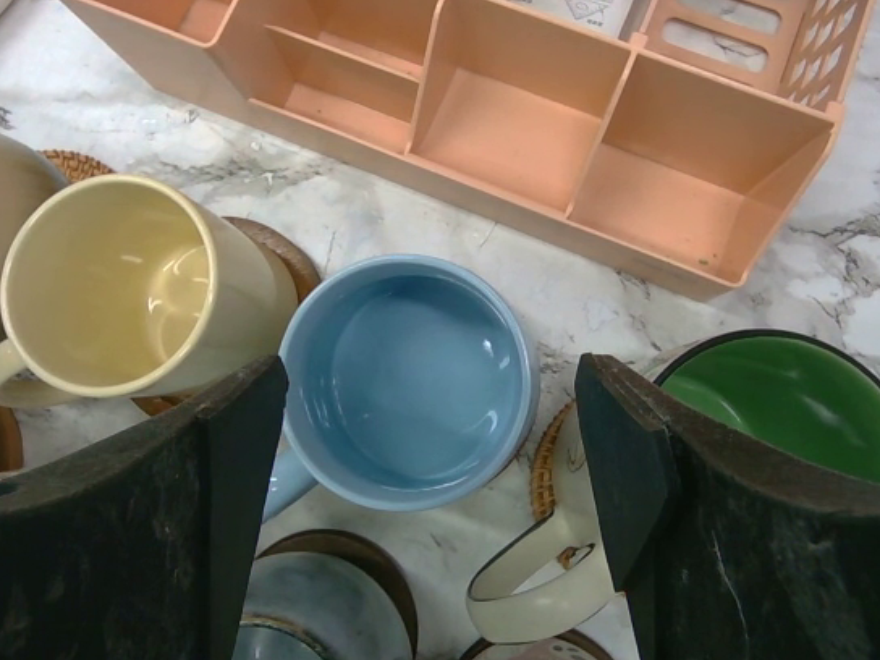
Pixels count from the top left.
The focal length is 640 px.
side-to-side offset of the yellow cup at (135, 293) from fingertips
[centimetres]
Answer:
14.3 cm left
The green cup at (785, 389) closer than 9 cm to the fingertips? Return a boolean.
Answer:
false
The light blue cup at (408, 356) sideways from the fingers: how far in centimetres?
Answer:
1.6 cm left
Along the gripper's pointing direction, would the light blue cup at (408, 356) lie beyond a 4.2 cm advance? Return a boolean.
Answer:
true
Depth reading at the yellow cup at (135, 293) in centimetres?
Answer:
about 29.7 cm
